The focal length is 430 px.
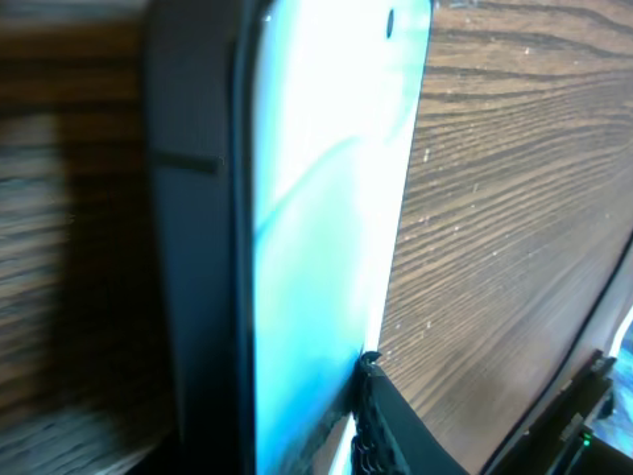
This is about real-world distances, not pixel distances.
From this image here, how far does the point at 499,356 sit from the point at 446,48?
0.626ft

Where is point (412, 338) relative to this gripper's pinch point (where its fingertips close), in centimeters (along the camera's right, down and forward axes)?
(4.3, 0.1, 5.9)

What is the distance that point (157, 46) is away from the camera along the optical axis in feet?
0.177

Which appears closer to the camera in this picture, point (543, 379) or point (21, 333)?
point (21, 333)

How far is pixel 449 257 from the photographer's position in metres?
0.148

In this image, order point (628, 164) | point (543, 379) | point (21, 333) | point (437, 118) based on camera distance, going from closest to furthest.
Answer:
point (21, 333)
point (437, 118)
point (628, 164)
point (543, 379)

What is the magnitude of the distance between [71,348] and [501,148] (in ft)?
0.441

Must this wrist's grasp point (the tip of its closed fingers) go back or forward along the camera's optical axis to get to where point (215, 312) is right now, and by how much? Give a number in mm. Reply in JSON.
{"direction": "back", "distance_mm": 33}

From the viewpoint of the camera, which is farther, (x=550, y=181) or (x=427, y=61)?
(x=550, y=181)

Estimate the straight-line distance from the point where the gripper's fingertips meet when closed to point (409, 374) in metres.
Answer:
0.084

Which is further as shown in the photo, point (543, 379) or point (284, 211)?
point (543, 379)

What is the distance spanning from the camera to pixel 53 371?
6.3 cm

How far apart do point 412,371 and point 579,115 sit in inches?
4.82

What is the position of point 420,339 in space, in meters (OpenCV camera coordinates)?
(0.037, 0.037, 0.159)

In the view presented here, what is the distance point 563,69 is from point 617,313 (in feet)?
1.497

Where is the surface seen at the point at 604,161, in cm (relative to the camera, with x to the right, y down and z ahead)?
(14.8, -3.9, 23.4)

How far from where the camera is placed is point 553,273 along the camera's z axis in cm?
25.3

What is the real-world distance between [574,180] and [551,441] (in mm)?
284

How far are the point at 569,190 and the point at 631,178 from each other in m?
0.117

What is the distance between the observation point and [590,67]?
6.71 inches

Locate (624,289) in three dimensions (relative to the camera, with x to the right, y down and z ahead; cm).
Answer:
(31.0, 5.3, 46.0)

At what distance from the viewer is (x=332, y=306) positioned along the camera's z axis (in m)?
0.080

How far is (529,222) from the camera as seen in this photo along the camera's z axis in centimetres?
19.1

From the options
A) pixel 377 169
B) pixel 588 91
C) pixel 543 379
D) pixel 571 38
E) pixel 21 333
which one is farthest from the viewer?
pixel 543 379

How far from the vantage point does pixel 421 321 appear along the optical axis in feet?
0.503

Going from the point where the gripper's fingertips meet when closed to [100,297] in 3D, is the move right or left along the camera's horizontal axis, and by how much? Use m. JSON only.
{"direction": "left", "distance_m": 0.024}

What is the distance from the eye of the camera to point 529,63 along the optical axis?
0.135m
